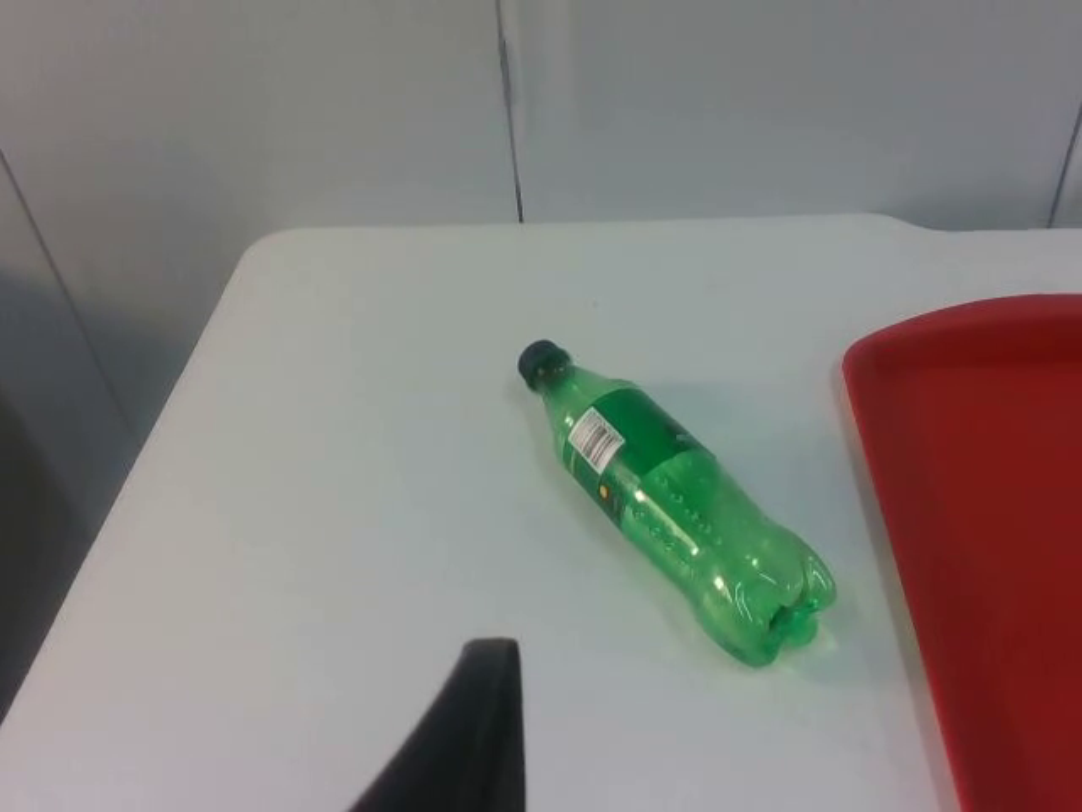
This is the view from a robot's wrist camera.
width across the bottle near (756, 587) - 0.059 metres
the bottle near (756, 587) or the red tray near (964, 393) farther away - the red tray
